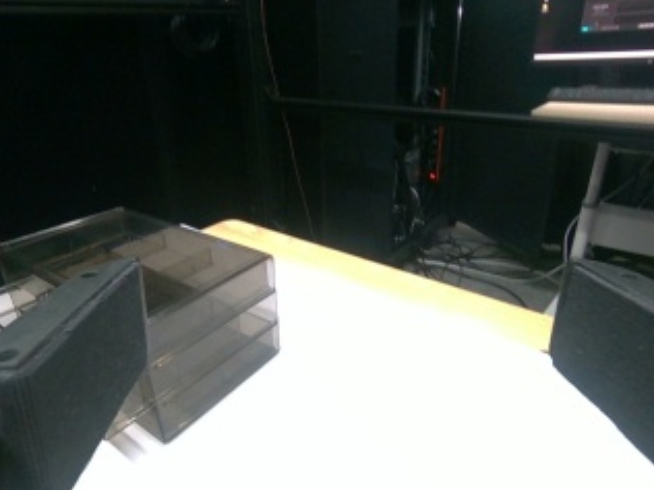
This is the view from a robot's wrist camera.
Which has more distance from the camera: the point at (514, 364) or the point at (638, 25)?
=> point at (638, 25)
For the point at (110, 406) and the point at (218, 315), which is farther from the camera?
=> point at (218, 315)
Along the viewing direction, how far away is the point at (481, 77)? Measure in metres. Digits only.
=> 1.994
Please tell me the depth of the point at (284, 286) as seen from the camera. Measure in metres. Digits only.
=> 0.558
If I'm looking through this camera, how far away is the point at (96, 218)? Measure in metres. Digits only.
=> 0.460
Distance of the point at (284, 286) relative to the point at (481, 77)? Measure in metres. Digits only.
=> 1.786
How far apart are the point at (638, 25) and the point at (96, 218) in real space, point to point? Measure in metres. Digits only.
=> 1.540
